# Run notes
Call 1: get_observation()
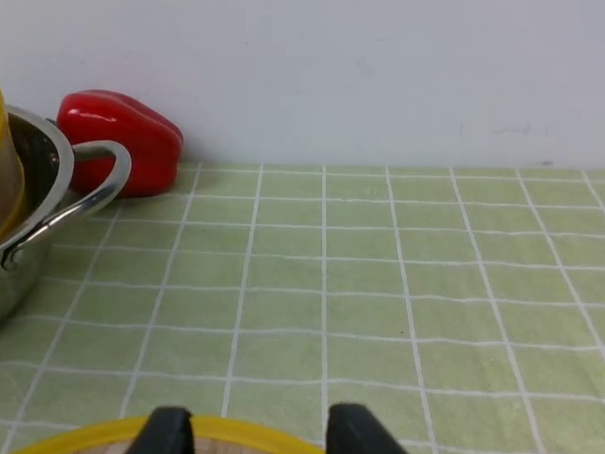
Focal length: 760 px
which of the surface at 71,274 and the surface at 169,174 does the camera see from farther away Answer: the surface at 169,174
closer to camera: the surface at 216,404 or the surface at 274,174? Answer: the surface at 216,404
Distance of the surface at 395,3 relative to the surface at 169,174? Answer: about 0.19 metres
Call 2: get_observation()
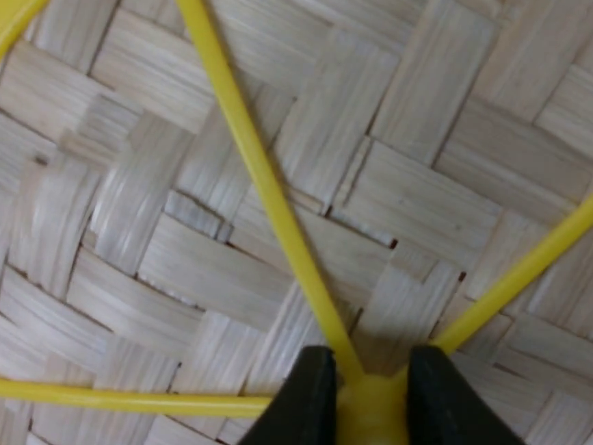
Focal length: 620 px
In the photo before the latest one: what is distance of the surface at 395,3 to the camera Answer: about 0.53 metres
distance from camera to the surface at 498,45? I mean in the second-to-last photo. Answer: about 0.55 metres
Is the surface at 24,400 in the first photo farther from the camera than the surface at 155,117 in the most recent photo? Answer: yes
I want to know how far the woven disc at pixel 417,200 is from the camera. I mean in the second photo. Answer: about 0.12 metres
